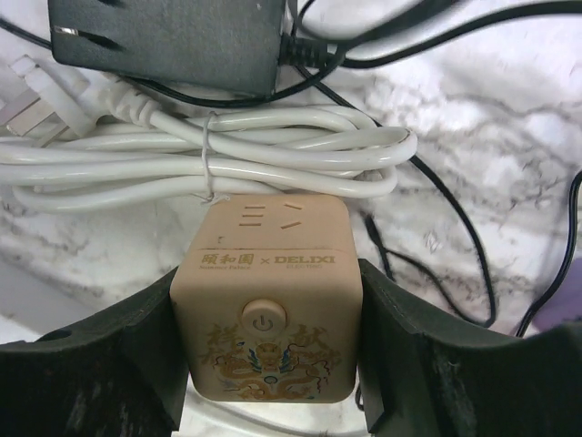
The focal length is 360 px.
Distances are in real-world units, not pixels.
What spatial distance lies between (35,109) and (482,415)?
0.184 meters

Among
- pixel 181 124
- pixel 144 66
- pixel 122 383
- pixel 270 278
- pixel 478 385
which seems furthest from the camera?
pixel 181 124

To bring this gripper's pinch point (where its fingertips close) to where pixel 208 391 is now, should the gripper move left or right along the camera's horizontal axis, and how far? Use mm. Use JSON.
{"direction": "left", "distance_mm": 23}

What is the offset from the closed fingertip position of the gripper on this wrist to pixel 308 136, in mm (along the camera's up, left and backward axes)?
(56, -12, -5)

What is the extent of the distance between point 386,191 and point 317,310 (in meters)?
0.065

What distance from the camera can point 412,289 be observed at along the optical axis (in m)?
0.193

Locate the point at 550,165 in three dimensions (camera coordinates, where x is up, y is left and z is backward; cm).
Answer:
(2.6, -12.2, -16.7)

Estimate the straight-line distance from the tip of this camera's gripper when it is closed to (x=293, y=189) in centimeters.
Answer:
3.4

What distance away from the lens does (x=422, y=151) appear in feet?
0.545

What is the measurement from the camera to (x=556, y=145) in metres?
0.163

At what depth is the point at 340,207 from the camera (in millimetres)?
138

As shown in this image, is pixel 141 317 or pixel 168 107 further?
pixel 168 107

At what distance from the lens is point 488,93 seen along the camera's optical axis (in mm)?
156

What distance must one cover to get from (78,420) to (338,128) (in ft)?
0.426

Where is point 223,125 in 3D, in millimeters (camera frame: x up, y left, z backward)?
(41, 30, -153)

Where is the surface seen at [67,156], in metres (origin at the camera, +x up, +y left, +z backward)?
(0.026, 0.091, -0.143)

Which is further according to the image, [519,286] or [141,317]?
[519,286]

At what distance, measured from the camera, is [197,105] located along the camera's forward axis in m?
0.158

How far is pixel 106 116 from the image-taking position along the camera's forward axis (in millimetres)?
157

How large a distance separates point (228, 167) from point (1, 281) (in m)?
0.141

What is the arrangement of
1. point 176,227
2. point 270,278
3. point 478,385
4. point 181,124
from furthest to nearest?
1. point 176,227
2. point 181,124
3. point 270,278
4. point 478,385

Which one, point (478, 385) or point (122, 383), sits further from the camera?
point (122, 383)

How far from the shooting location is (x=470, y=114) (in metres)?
0.159

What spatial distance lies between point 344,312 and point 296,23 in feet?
0.390

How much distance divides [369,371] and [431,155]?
4.05 inches

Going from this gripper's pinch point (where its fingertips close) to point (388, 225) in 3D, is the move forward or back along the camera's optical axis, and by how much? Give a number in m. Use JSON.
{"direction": "forward", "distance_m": 0.031}

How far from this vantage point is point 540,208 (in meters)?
0.175
